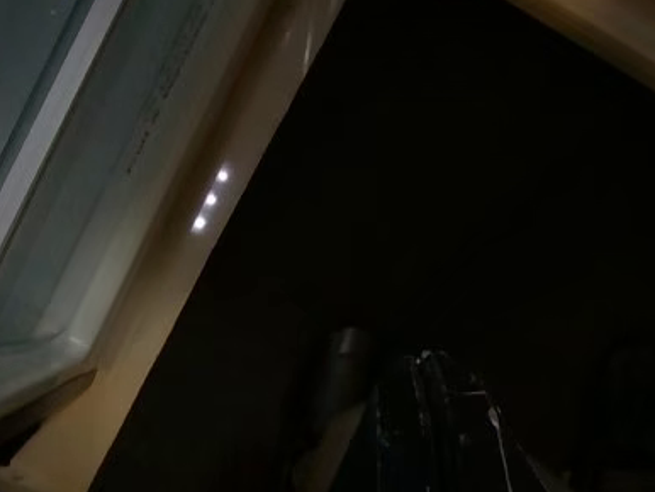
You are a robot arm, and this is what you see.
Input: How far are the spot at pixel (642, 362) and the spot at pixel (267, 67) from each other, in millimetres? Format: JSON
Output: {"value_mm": 483}
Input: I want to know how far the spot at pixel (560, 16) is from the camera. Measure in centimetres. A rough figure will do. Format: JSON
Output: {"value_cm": 67}
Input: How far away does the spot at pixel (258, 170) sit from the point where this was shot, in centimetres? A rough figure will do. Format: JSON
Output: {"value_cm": 69}
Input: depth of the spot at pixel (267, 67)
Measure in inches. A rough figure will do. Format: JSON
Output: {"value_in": 27}
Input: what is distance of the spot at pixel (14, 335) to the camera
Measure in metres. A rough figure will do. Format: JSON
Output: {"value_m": 0.47}
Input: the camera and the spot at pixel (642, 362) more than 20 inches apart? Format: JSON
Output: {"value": true}
